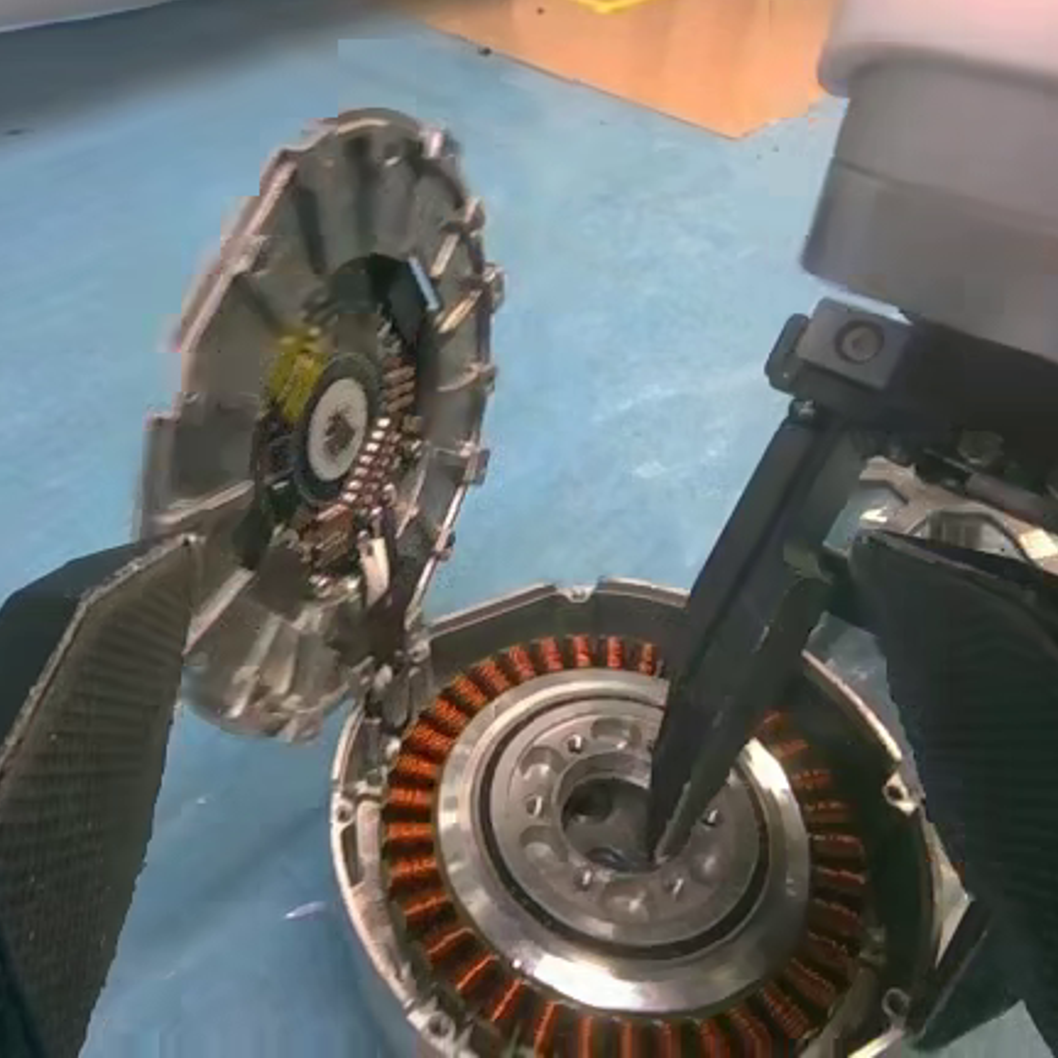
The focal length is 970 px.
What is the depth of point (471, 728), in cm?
16.3
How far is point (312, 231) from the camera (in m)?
0.12
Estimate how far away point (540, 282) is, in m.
0.33
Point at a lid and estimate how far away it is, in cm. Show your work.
Location: (314, 456)
Endpoints: (233, 727), (413, 121)
Span in pixels = √((413 - 233)² + (727 - 121)²) = 632 px
Physical span ≈ 8.6 cm
Distance from the camera = focal length × physical span / span in pixels = 970 × 8.6 / 632 = 13.2 cm
